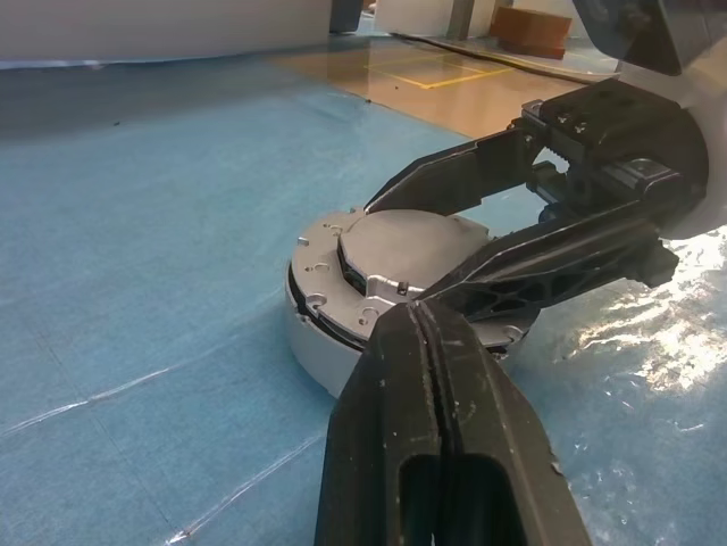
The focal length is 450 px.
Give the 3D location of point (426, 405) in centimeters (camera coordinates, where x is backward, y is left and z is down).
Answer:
(-6.5, -0.9, 1.8)

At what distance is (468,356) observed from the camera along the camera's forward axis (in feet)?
0.238

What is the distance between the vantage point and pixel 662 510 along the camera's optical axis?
14.1 cm

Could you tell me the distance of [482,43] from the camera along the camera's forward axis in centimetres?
86.4

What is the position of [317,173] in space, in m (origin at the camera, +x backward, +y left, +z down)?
(-0.325, 0.034, -0.077)

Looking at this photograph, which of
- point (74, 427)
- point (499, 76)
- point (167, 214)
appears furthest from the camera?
point (499, 76)

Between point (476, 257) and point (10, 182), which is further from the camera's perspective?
point (10, 182)

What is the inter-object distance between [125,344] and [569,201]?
18.0 cm

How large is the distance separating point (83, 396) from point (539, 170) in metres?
0.194

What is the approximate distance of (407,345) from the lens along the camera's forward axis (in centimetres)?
7.7

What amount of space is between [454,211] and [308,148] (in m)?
0.210

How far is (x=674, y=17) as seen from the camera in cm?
11.8

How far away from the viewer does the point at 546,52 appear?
0.841 m

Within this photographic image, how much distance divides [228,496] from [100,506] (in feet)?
0.118

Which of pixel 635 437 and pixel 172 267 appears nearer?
pixel 635 437

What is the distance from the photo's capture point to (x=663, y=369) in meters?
0.193

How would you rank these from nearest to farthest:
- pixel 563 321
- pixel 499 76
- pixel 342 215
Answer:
pixel 342 215, pixel 563 321, pixel 499 76

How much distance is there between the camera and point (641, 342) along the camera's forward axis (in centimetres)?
20.5

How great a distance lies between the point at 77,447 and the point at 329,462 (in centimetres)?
11.8

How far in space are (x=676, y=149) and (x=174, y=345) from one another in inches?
7.56

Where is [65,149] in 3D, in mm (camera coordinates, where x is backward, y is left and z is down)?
(-321, 220, -96)

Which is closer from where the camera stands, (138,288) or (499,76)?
(138,288)

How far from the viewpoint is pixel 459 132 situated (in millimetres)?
433
